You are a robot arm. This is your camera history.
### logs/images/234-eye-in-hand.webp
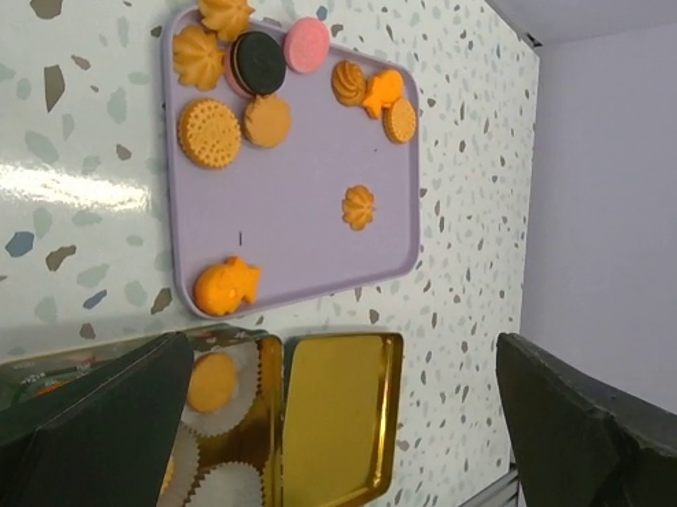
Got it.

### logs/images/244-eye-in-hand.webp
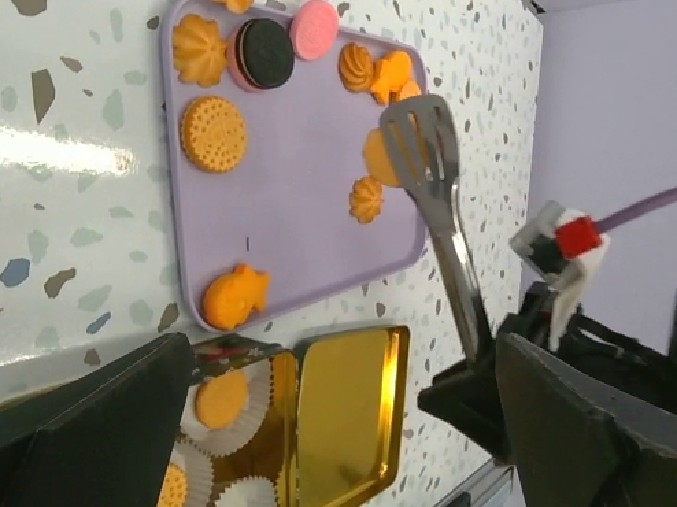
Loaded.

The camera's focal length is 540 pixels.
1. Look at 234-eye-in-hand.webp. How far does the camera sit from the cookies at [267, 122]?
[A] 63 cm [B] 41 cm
B
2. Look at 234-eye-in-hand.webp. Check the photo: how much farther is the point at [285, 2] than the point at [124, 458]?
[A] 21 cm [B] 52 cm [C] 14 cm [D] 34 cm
D
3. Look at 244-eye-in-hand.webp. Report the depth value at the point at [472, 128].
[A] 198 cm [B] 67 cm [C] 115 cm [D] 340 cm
B
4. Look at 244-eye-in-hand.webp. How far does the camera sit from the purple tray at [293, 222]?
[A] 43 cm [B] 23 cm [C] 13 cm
A
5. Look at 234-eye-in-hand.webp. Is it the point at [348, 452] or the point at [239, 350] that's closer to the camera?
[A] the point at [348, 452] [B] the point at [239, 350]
B
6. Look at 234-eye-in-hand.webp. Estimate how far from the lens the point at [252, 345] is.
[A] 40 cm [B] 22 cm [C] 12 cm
A
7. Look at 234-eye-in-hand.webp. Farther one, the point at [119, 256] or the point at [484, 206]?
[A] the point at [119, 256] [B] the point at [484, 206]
B
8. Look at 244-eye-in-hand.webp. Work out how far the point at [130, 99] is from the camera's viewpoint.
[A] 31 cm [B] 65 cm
A
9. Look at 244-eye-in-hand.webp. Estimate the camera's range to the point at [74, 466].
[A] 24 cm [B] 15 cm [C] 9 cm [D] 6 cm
C
